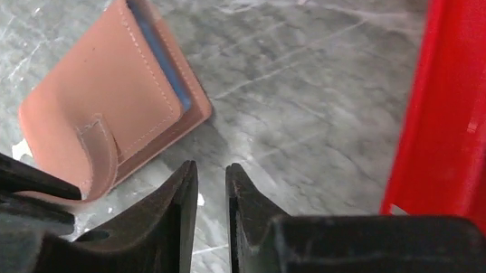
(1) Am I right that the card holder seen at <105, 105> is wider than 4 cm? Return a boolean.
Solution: true
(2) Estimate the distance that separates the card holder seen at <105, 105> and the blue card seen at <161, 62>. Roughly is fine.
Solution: approx. 4 cm
